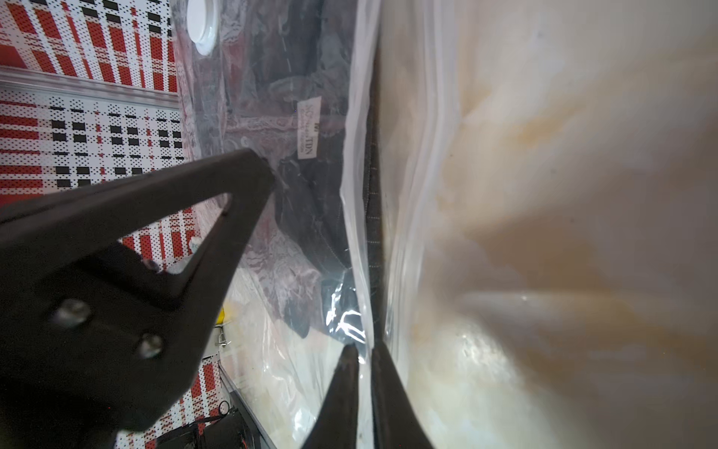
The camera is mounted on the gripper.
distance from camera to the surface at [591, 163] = 72 millimeters
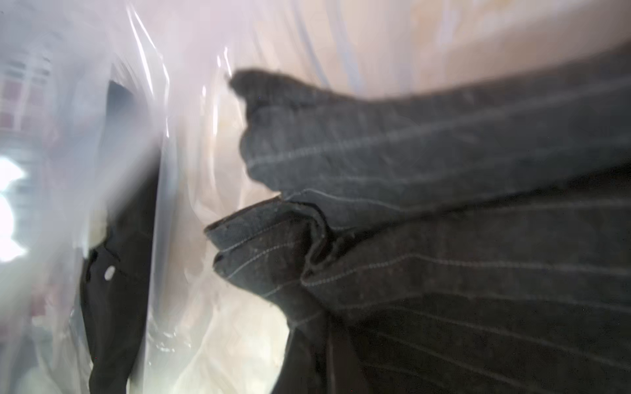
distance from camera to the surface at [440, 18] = 101 millimeters
